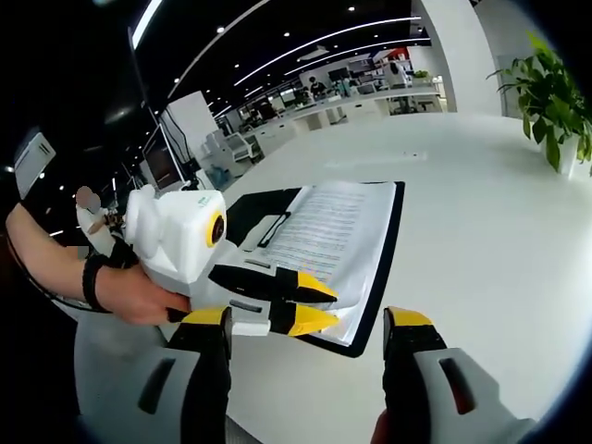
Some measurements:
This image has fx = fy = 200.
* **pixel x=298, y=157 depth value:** 71.7 cm.
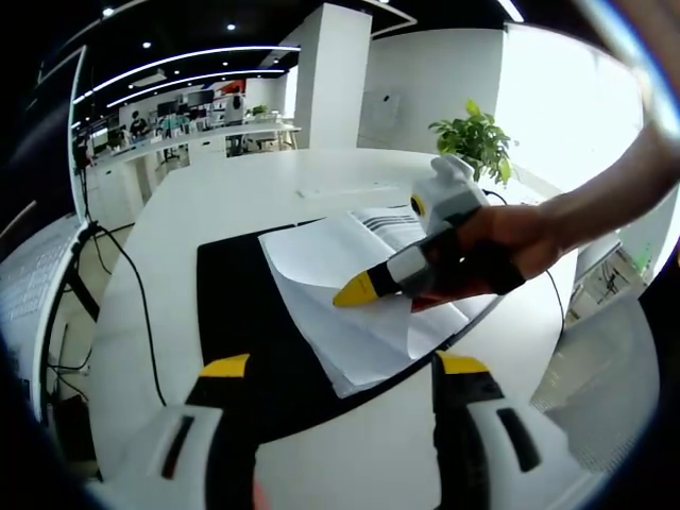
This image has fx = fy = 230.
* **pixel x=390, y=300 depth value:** 26.8 cm.
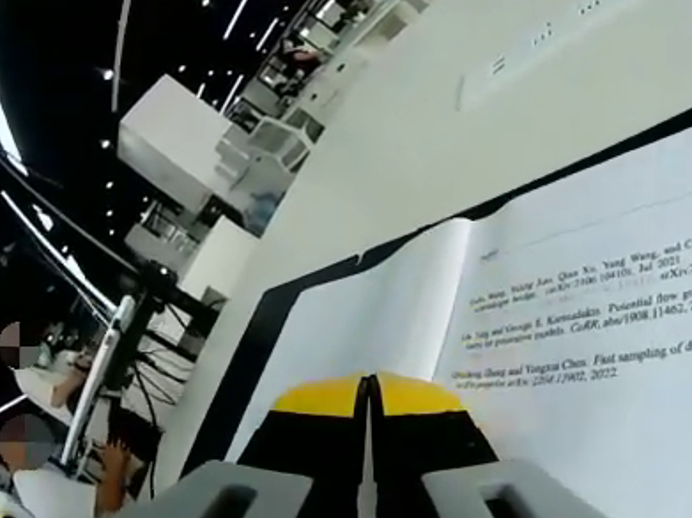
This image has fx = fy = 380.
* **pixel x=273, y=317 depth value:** 33.1 cm.
